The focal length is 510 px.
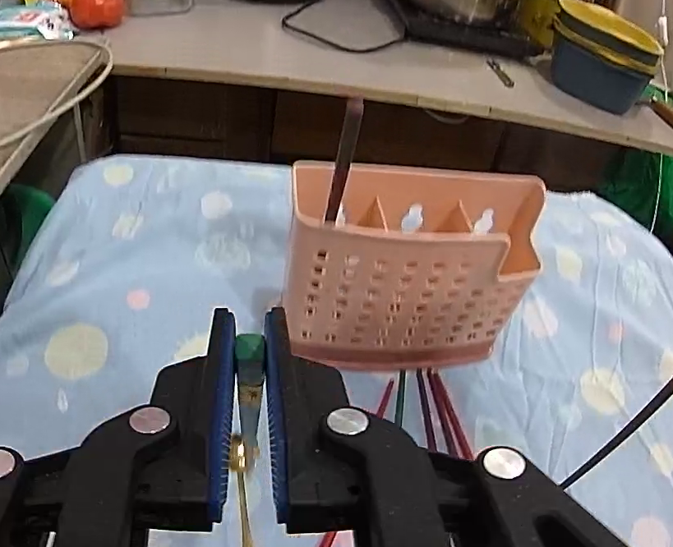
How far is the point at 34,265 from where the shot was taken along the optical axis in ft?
1.358

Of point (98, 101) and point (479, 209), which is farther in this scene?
point (98, 101)

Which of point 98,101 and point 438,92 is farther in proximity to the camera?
point 98,101

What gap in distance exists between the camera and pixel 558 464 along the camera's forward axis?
1.184ft

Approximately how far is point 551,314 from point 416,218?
0.661ft

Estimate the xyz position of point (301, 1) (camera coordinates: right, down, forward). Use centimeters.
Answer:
(-5.5, -53.4, 89.4)

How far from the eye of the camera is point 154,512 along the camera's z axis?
0.219 ft

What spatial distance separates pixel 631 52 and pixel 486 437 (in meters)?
0.697

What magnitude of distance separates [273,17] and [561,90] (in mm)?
546

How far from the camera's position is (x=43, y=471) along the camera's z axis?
0.215ft

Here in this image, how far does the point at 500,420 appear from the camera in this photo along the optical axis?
0.384m

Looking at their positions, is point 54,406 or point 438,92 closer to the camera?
point 54,406

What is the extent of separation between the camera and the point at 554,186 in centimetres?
97.6

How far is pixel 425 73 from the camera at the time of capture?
0.743 metres

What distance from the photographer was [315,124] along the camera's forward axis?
81.9cm

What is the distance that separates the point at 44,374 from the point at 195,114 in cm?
60.1

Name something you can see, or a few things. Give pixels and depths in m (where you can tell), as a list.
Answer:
- dotted blue tablecloth (117, 266): 0.416 m
- green chopstick (249, 352)
- pink utensil caddy (401, 270): 0.321 m
- gold spoon (246, 512): 0.306 m

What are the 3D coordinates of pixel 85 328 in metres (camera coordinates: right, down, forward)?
(-0.198, 0.050, 0.370)
